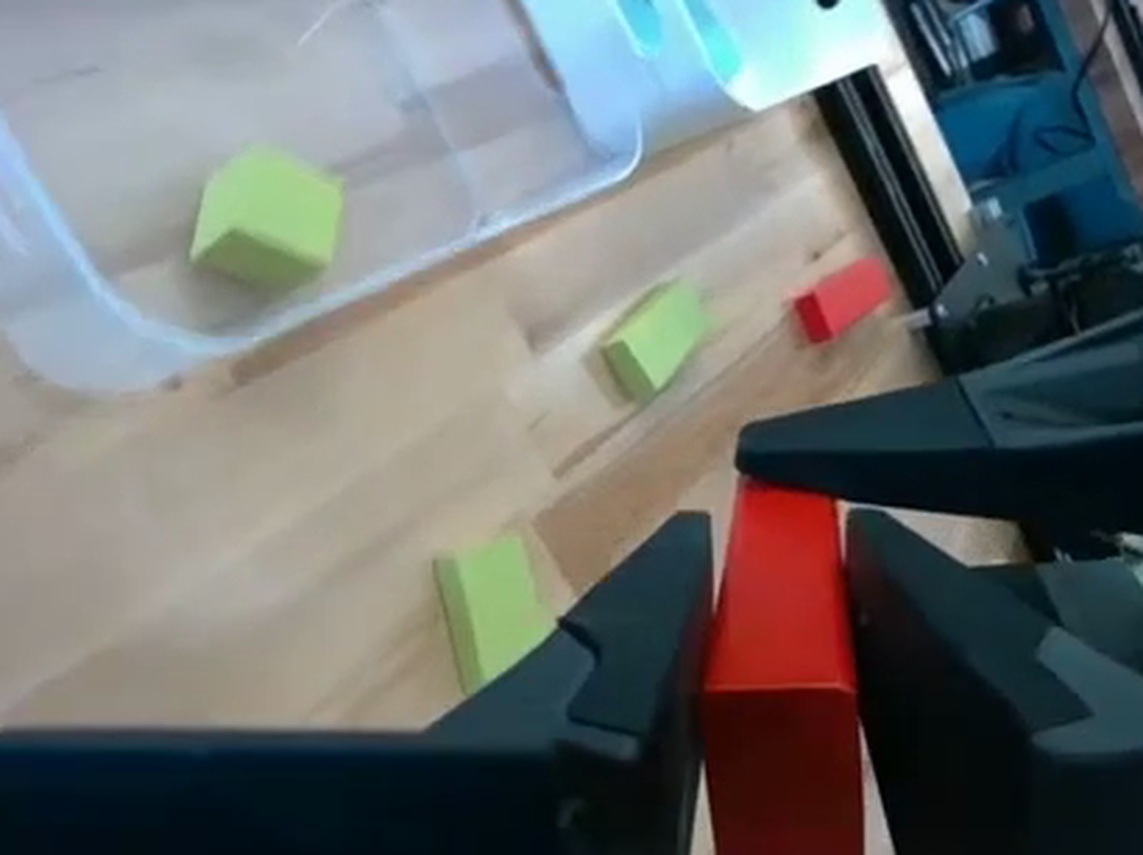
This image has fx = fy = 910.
In terms of distance to the camera, which is greater: the long red block @ x=779, y=686 or the yellow-green block @ x=266, y=210?
the yellow-green block
Can I get the width of the yellow-green block @ x=266, y=210?
~4.4 centimeters
